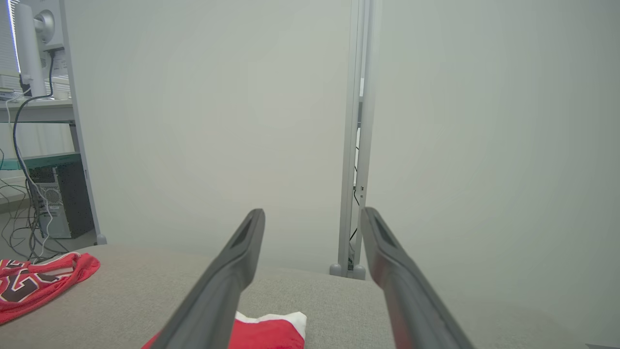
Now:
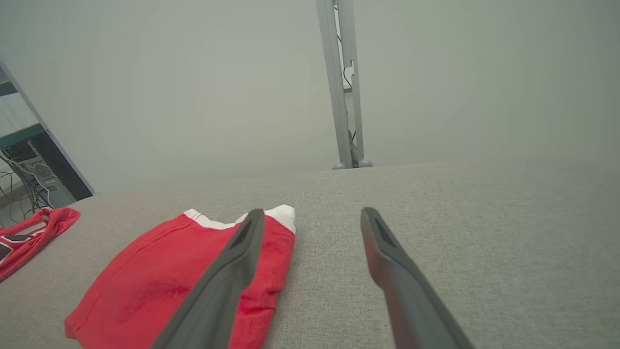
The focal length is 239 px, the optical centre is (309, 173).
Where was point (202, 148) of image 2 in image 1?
[216, 219]
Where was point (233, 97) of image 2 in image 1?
[259, 185]
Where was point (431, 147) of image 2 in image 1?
[421, 267]
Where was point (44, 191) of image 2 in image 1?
[45, 214]
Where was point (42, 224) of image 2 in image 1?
[70, 269]
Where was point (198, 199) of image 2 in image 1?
hidden
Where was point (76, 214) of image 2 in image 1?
[97, 264]
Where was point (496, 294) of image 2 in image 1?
out of view
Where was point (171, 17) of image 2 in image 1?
[230, 116]
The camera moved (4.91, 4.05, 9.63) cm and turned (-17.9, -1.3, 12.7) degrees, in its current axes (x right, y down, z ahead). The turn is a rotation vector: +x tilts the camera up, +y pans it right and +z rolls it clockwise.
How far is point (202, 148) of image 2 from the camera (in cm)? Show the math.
Same point in image 1: (216, 219)
Lens distortion: small
With the camera's turn undone = (216, 219) rotated by (17.9, 1.3, -12.7) degrees = (228, 162)
Parallax in x = 228 - 202 = 26 px
Pixels from centre = 228 - 309 = -81 px
Depth = (focal length * move right - pixels from centre * move ahead) / parallax = (239 * 4.91 - (-81) * 9.63) / 26 = (1173.49 - (-780.03)) / 26 = 1953.52 / 26 = 75.1 cm
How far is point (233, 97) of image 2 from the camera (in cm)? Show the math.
Same point in image 1: (259, 185)
Lens distortion: small
With the camera's turn undone = (259, 185) rotated by (17.9, 1.3, -12.7) degrees = (259, 120)
Parallax in x = 259 - 233 = 26 px
Pixels from centre = 259 - 309 = -50 px
Depth = (focal length * move right - pixels from centre * move ahead) / parallax = (239 * 4.91 - (-50) * 9.63) / 26 = (1173.49 - (-481.5)) / 26 = 1654.99 / 26 = 63.7 cm
